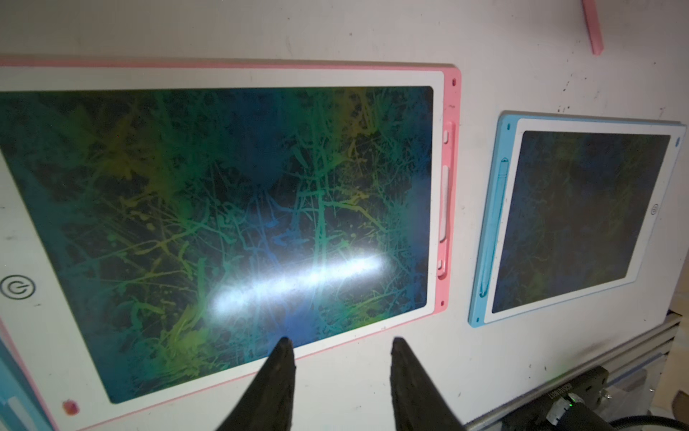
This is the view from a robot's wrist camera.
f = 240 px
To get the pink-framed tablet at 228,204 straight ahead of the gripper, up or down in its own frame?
up
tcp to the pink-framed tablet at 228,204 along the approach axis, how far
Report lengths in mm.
70 millimeters
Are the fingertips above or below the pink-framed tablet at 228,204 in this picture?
below
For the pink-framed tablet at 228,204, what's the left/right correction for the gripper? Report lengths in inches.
left: 2.7 inches
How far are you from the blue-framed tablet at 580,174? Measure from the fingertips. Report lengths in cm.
29.3 centimeters
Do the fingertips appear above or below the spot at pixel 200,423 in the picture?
above
